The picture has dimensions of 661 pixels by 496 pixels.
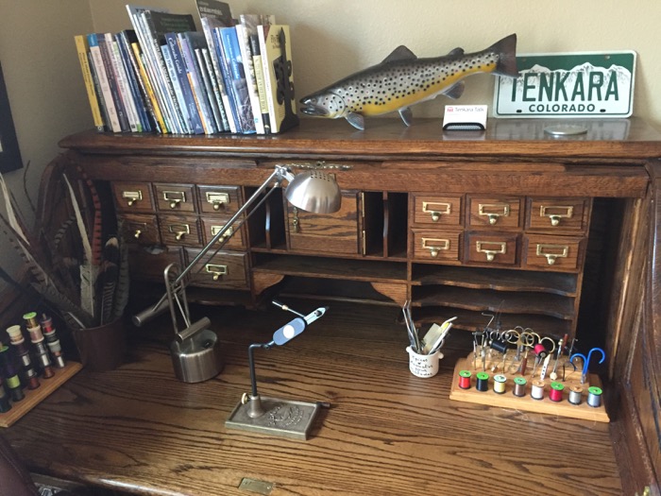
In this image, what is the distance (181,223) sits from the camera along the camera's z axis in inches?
54.8

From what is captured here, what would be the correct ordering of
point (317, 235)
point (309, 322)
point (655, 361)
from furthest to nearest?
point (317, 235) → point (309, 322) → point (655, 361)

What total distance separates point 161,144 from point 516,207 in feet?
2.61

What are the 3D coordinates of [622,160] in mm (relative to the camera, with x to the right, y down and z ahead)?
(546, -164, 1085)

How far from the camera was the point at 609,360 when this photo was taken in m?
1.21

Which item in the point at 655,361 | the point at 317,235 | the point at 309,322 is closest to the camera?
the point at 655,361

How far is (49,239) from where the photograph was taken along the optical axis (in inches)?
53.4

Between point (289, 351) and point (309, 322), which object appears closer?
point (309, 322)

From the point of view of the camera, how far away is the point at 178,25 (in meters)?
1.40

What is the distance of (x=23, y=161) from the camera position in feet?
4.83

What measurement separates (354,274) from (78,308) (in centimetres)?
62

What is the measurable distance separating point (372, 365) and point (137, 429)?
1.69 ft

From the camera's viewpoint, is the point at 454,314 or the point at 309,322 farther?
the point at 454,314

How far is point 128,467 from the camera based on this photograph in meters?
1.05

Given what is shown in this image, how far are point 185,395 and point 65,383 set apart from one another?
295 mm

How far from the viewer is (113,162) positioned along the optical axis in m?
1.39

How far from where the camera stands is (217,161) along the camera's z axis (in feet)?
4.33

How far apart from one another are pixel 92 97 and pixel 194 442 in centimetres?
89

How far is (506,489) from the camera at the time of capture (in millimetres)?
955

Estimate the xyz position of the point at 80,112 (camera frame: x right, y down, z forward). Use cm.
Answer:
(-71, -38, 164)

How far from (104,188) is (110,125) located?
0.17 meters

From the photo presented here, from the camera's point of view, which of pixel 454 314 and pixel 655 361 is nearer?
pixel 655 361

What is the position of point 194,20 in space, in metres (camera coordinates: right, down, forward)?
(-0.37, -0.62, 1.58)
